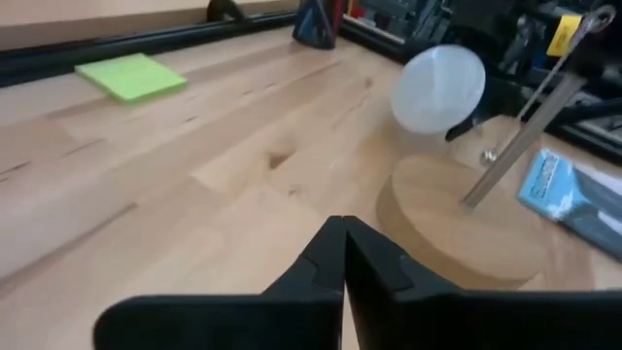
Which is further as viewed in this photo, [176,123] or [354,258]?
[176,123]

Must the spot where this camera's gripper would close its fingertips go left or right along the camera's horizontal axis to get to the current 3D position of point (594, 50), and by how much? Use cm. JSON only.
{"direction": "right", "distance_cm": 16.4}

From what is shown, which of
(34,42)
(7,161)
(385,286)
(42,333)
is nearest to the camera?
(385,286)

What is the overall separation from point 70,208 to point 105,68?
8.27 inches

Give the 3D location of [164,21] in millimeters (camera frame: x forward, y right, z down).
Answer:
(456, -218, -227)

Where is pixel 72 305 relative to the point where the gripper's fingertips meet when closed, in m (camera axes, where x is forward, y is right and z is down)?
(0.074, -0.153, 0.057)

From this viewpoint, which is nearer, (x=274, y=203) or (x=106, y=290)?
(x=106, y=290)

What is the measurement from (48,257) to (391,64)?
26.35 inches

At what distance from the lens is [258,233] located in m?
0.268

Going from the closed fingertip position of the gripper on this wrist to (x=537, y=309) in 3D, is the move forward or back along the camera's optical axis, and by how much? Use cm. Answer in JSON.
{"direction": "back", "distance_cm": 7.4}

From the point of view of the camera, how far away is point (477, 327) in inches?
1.42

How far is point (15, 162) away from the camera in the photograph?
242mm

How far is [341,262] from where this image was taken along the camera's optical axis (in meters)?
0.070

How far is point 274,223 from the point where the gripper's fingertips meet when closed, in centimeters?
18.1

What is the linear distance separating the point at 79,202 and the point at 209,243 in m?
0.101

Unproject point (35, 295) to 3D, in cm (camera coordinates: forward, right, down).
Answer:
(18.2, -16.3, 6.9)

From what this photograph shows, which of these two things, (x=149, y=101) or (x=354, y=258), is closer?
(x=354, y=258)

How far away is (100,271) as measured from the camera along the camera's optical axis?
204 millimetres

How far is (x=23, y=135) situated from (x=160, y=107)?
0.403 feet

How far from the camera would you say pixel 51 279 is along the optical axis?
19.1 centimetres

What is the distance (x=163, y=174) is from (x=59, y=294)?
12.2cm

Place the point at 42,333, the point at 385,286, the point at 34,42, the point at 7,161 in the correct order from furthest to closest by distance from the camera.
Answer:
1. the point at 34,42
2. the point at 7,161
3. the point at 42,333
4. the point at 385,286

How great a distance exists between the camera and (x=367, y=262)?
2.83 inches

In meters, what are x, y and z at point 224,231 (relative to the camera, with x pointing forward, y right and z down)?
(0.259, -0.073, 0.045)

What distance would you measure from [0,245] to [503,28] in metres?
0.487

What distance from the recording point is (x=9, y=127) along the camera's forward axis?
265mm

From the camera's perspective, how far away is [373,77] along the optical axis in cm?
62.2
